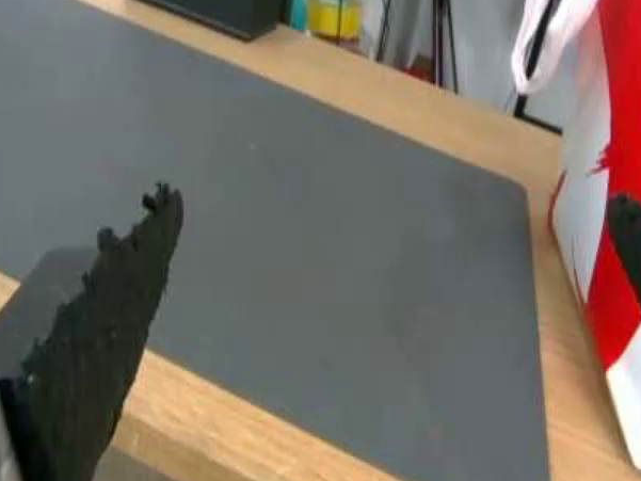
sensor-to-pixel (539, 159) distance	26 in
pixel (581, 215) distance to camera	14 in
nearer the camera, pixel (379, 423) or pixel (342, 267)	pixel (379, 423)
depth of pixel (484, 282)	17 in
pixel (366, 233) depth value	17 in
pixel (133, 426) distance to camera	11 in
